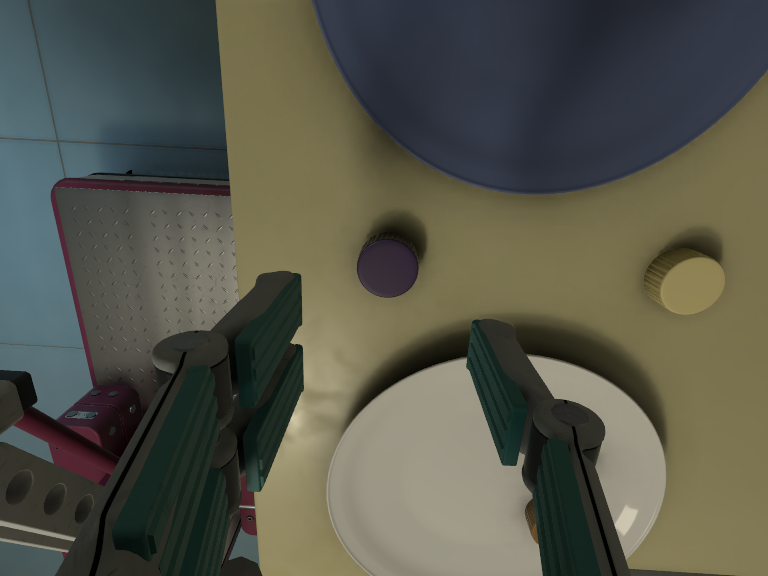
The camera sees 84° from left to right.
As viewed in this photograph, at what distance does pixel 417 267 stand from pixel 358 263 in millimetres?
29

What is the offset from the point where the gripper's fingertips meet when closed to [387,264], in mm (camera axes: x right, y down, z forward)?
(2, -35, 80)

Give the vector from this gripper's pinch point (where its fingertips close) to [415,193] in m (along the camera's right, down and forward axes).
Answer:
(0.016, -0.070, 0.083)

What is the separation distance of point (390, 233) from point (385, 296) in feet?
0.11

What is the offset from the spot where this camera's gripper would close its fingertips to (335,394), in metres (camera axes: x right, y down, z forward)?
(-0.029, 0.041, 0.126)

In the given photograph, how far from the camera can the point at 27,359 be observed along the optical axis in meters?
1.33

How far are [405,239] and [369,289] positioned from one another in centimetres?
3.2

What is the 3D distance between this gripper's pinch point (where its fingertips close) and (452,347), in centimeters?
12.0

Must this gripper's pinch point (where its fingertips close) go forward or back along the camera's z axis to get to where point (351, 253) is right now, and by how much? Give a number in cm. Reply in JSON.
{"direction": "forward", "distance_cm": 9.5}

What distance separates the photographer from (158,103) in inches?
41.46

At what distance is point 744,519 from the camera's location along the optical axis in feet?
0.92

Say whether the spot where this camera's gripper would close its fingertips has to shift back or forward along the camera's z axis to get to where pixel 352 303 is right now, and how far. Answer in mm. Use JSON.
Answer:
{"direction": "forward", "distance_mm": 105}

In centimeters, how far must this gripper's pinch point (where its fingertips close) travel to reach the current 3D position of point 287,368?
3.0

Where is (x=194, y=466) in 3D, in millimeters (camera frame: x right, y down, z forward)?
(-31, 29, 70)

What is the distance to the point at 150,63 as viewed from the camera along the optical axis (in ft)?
3.35

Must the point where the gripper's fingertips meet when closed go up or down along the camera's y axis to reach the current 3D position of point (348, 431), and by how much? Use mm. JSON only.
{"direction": "down", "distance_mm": 58}

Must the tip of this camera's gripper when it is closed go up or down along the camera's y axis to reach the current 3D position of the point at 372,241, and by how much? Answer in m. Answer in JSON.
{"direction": "up", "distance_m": 0.046}

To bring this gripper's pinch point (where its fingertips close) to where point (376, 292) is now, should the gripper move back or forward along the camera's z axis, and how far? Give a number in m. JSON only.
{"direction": "forward", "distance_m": 0.085}

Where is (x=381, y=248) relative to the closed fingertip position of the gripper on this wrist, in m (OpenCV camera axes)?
(-0.001, -0.042, 0.077)

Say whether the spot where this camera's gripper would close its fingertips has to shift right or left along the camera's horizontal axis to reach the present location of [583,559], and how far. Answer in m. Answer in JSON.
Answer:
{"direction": "right", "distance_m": 0.029}
